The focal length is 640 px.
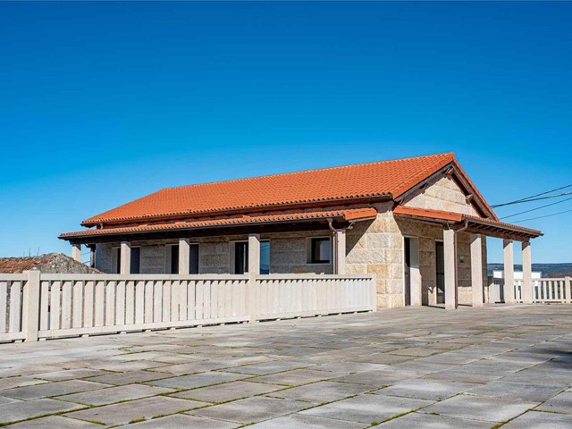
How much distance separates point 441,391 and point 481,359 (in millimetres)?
2009

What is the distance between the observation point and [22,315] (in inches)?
333

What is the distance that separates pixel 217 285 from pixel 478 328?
14.9ft

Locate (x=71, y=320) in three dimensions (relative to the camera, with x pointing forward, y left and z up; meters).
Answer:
(9.04, 3.01, -1.49)

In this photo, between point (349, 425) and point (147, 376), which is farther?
point (147, 376)

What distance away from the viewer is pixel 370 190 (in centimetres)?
1870

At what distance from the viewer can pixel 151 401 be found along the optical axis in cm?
445

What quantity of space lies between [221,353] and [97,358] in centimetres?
133

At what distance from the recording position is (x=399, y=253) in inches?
710

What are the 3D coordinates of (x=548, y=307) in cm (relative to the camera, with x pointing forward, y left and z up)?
(1880, -766, -270)

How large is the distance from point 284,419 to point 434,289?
669 inches

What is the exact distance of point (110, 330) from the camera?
9.50 meters

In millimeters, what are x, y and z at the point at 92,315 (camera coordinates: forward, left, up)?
(9312, 2801, -1468)

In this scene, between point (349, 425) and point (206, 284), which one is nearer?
point (349, 425)

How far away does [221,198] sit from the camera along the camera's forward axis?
24.5 meters

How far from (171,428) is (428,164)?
1851 centimetres

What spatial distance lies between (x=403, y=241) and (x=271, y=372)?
42.7ft

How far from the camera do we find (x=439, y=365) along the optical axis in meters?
6.24

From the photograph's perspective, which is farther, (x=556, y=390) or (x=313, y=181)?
(x=313, y=181)

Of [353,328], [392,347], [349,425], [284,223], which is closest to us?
[349,425]

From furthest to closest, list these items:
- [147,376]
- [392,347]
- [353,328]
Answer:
[353,328]
[392,347]
[147,376]

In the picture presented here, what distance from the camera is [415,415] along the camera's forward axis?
402 centimetres

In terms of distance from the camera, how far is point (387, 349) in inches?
298
